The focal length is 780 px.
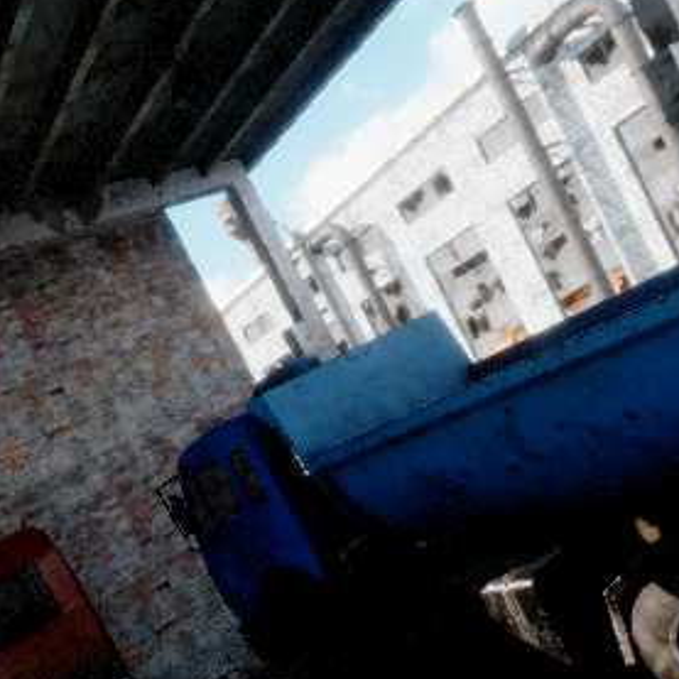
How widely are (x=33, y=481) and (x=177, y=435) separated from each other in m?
2.62

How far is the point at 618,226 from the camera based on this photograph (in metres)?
30.0

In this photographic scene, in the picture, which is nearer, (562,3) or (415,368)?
(415,368)

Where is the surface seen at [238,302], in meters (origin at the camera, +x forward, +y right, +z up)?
(45.14, -5.83, 1.73)

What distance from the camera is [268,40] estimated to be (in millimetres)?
11889

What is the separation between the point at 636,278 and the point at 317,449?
2464cm

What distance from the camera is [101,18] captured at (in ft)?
29.5

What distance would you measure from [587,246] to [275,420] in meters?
23.8

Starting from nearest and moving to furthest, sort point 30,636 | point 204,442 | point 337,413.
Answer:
point 30,636 → point 337,413 → point 204,442

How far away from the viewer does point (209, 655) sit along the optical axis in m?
11.7

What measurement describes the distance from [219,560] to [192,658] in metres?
3.23

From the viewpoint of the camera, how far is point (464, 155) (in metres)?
33.2

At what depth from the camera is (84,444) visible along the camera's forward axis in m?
11.9

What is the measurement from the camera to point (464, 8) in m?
30.2

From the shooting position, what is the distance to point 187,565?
39.6 ft

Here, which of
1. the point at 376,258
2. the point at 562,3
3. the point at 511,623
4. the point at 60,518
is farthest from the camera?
the point at 376,258

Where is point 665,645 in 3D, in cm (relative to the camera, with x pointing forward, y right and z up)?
(562, 231, -221)

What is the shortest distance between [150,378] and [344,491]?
20.8ft

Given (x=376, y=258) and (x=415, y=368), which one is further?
(x=376, y=258)

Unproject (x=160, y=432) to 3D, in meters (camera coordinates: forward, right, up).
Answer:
(12.73, -2.99, -1.57)

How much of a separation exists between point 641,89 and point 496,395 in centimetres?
2371

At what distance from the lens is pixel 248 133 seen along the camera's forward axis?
47.1ft
